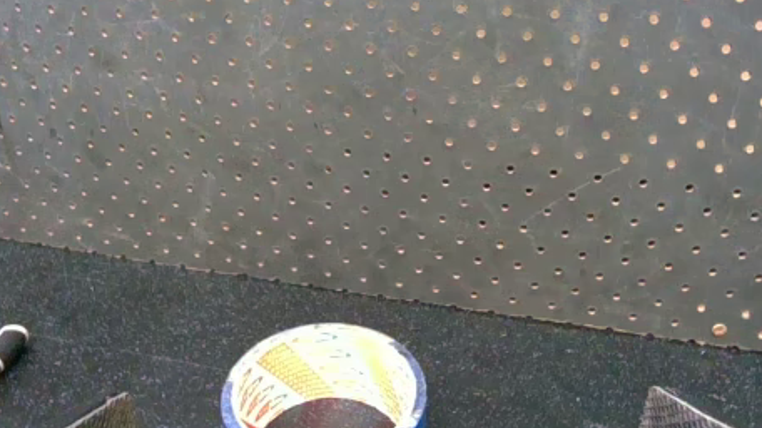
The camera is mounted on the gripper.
**If I poke the pegboard seen at (x=528, y=142) on its left side, will it slide toward the centre of the photo? Format: JSON**
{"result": "no"}

**If the pegboard seen at (x=528, y=142) were nudged toward the picture's centre line, which way would it travel, right or left? Format: JSON**
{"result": "left"}

